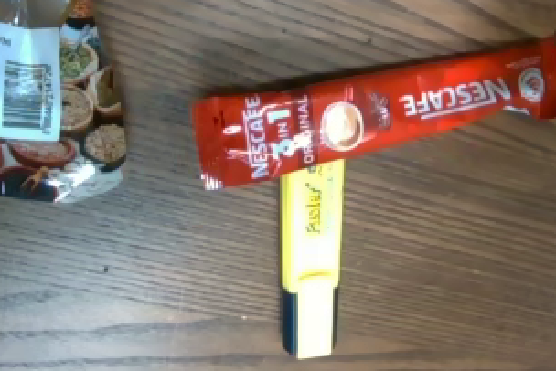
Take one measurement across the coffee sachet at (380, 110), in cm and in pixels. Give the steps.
Actual span ≈ 2.9 cm
Edge pixels: (374, 70), (387, 147)
Span in the image = √((387 - 374)² + (147 - 70)²) = 78 px
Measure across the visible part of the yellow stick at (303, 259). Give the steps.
Actual span ≈ 2.5 cm
Edge pixels: (280, 259), (341, 259)
Span in the image = 341 - 280 = 61 px
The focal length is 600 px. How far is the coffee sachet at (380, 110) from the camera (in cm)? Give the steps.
Distance = focal length · actual span / span in the image = 600 · 2.9 / 78 = 22.3 cm
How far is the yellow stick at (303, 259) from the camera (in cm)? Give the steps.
Distance = focal length · actual span / span in the image = 600 · 2.5 / 61 = 24.6 cm
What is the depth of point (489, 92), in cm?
23.3
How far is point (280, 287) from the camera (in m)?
0.263
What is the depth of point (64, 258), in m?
0.239
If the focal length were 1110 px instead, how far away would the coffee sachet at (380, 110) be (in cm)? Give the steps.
Distance = focal length · actual span / span in the image = 1110 · 2.9 / 78 = 41.3 cm
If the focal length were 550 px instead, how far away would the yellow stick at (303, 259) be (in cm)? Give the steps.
Distance = focal length · actual span / span in the image = 550 · 2.5 / 61 = 22.5 cm
